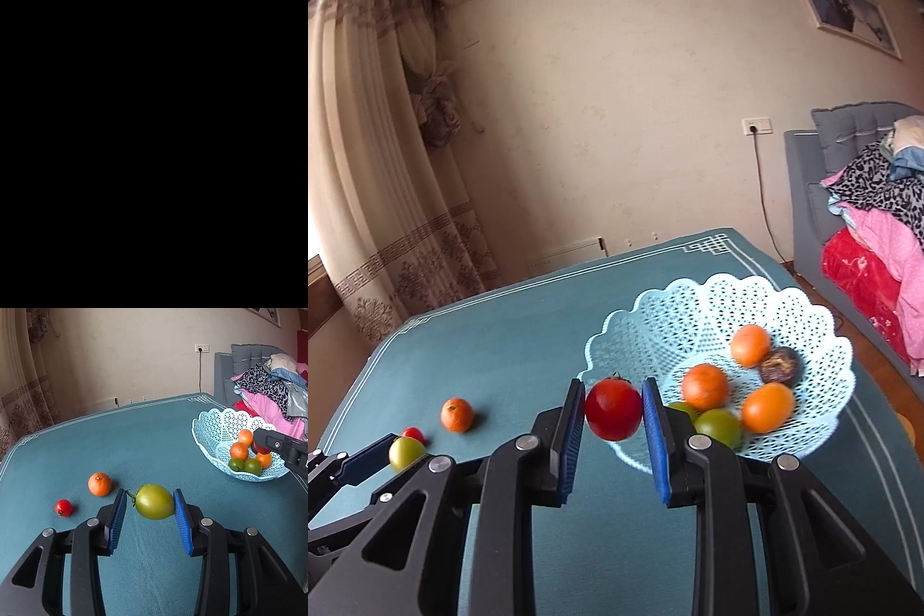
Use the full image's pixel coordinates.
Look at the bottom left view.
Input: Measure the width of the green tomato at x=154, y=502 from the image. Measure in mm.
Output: 29
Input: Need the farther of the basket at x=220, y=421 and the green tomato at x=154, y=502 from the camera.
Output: basket
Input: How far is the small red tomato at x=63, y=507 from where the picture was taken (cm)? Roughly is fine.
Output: 21
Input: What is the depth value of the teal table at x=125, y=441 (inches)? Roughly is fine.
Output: 14
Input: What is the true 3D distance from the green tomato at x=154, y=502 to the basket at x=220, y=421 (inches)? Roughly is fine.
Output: 12
